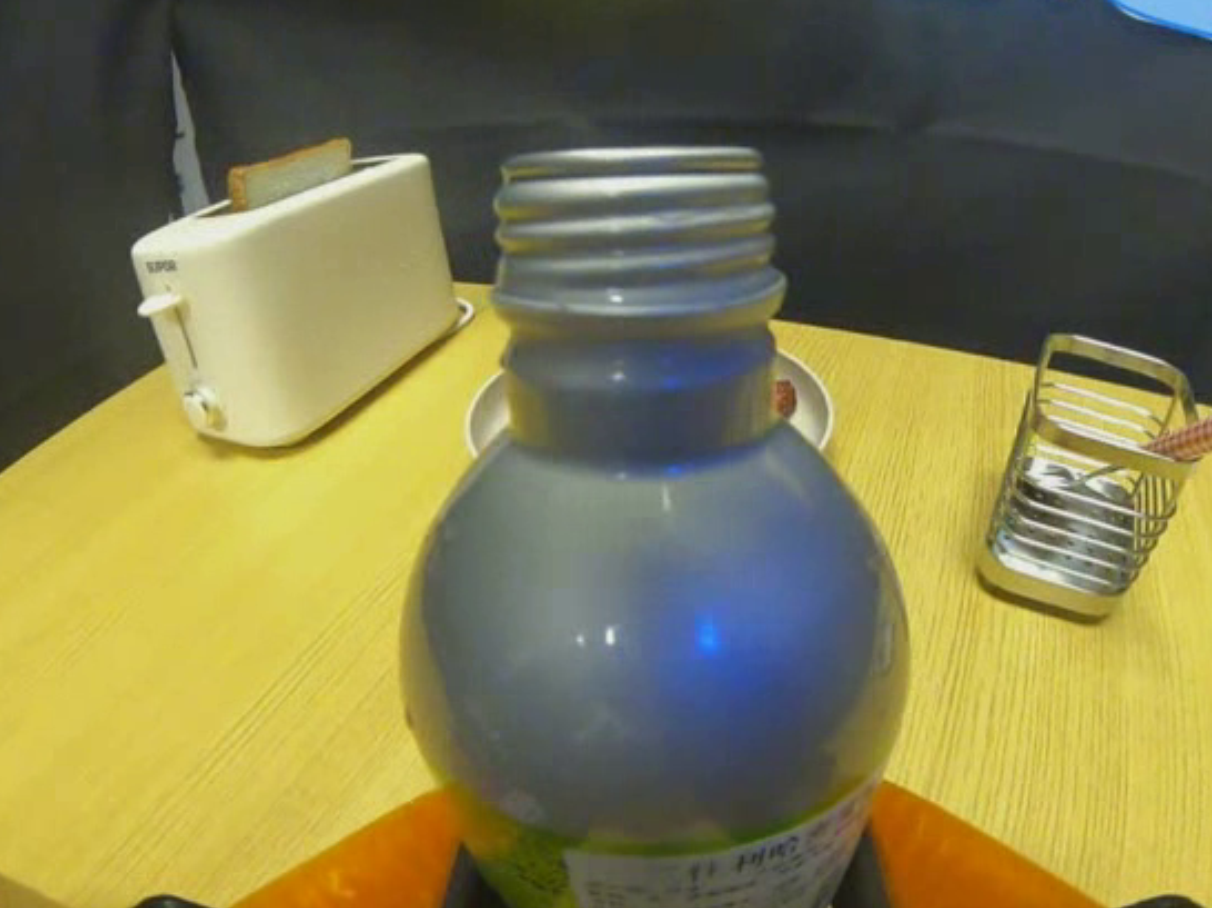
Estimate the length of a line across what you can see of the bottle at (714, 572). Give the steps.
True size ≈ 5.7 cm
Endpoints: (413, 572), (895, 572)
Size in the image = 895 − 413 = 482 px
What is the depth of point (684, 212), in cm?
6.7
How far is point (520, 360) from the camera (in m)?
0.07
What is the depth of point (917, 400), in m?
0.42
